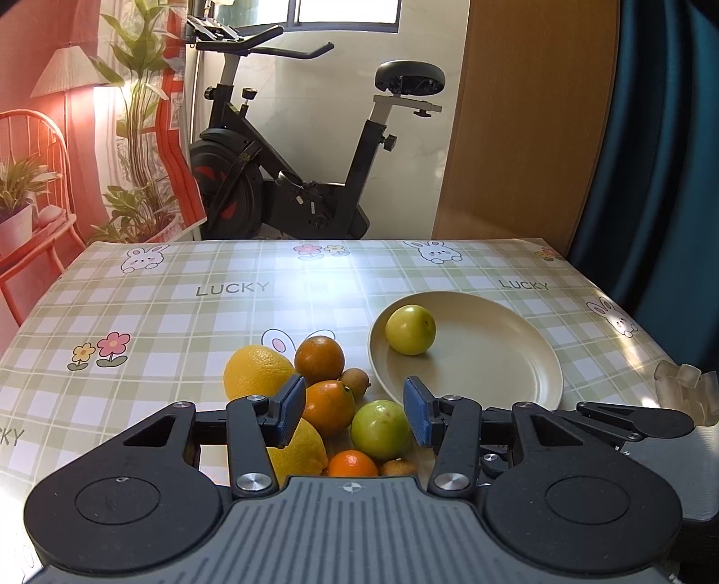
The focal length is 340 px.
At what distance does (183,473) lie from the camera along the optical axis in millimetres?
57

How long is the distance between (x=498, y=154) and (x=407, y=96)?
0.440 meters

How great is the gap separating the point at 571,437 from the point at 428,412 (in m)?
0.050

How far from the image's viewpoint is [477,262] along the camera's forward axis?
50.0 centimetres

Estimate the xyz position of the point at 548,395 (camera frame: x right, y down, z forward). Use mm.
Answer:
(181, 84, 264)

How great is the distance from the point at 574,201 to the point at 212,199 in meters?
1.190

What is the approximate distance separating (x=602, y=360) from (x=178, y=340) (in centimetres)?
48.9

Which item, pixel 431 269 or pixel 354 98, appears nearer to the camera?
pixel 431 269

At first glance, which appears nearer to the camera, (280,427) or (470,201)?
(280,427)

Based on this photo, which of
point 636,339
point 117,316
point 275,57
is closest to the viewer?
point 117,316

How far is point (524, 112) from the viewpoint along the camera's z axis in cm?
50.5

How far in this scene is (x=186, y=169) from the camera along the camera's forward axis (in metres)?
1.034

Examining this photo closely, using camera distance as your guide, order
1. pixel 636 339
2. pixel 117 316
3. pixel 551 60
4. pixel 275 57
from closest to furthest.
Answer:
pixel 117 316, pixel 636 339, pixel 551 60, pixel 275 57

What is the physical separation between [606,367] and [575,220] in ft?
1.322

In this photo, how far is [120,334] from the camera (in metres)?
0.304

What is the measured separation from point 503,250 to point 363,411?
45.4cm

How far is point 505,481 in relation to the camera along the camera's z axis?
0.056m

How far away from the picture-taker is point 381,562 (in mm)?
39

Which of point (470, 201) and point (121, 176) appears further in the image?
point (121, 176)

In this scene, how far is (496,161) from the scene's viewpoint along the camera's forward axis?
581mm

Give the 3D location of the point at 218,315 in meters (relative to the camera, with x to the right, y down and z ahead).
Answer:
(-0.146, 0.013, 0.348)

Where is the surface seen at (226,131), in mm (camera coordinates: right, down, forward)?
(-442, -607, 1019)

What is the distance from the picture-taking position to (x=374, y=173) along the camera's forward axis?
4.310ft
